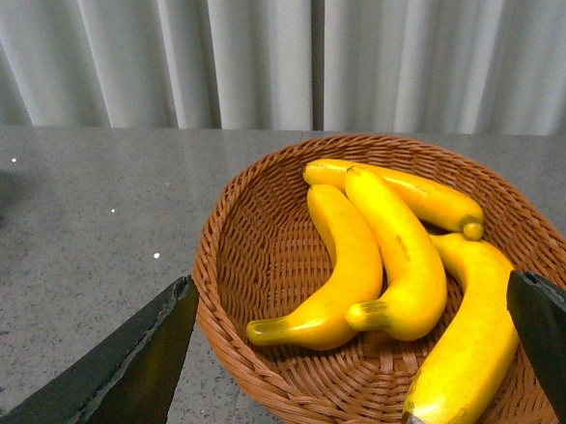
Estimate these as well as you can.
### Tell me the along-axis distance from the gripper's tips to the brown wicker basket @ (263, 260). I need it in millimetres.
179

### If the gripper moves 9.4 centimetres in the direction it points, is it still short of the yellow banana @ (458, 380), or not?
Nope.

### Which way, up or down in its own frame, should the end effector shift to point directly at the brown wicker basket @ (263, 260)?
down

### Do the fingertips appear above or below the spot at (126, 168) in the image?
Below.

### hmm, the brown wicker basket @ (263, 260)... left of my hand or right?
left

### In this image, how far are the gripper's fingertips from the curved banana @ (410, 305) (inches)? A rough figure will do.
6

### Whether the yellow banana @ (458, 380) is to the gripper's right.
Yep.

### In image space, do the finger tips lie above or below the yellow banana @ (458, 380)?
Above.

